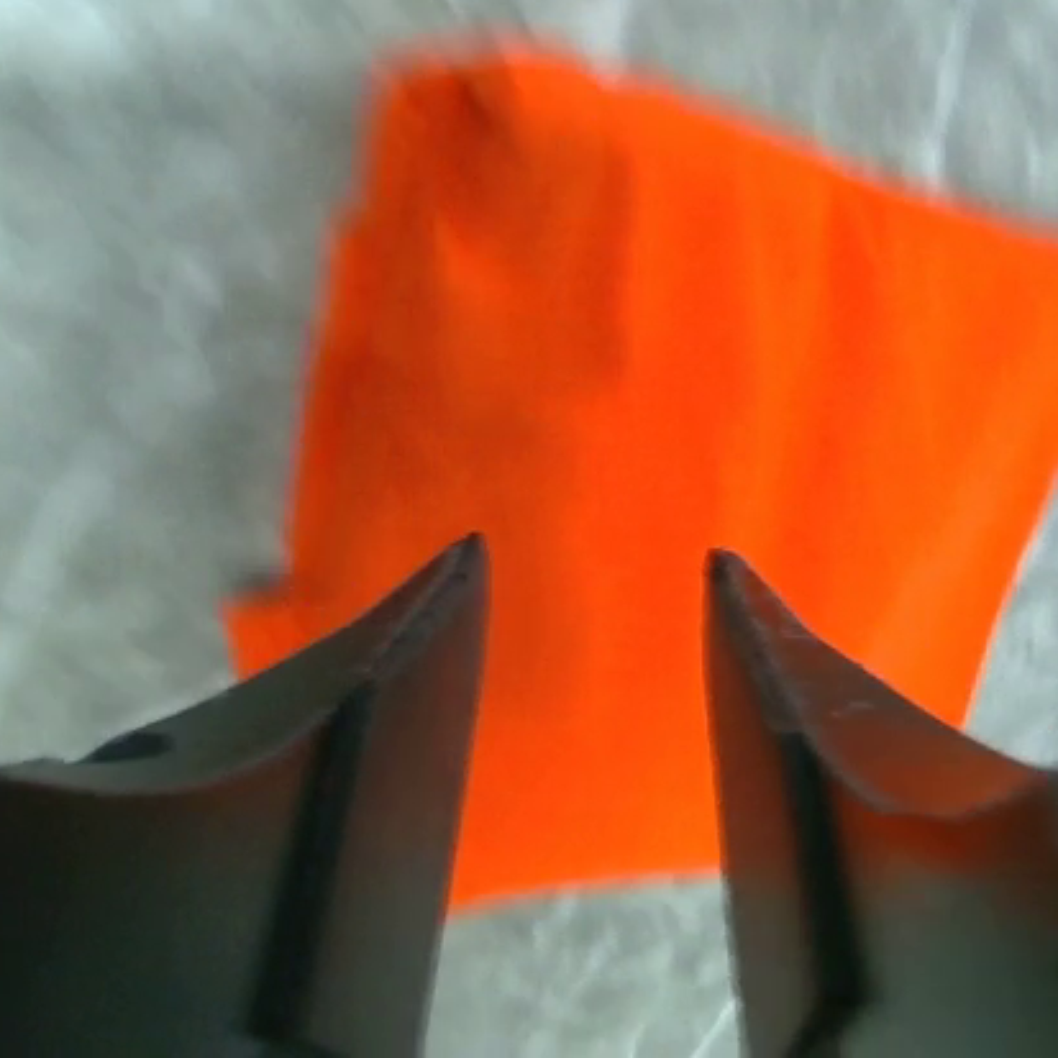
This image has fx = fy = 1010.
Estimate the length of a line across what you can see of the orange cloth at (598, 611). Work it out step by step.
Physical size ≈ 20.1 cm
Endpoints: (494, 895), (774, 139)
Size in the image = sqrt((774 - 494)^2 + (895 - 139)^2) = 806 px
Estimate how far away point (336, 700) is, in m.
0.09
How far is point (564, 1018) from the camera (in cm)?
32.7
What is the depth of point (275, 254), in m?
0.21
